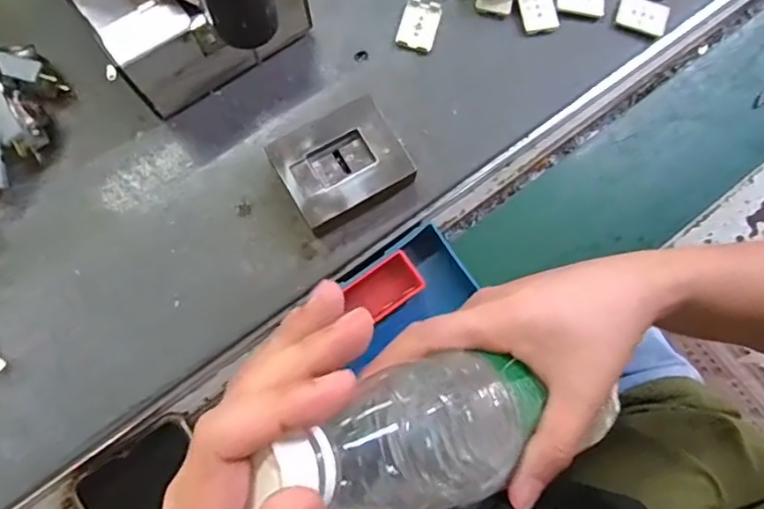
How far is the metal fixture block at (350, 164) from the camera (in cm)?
41.1
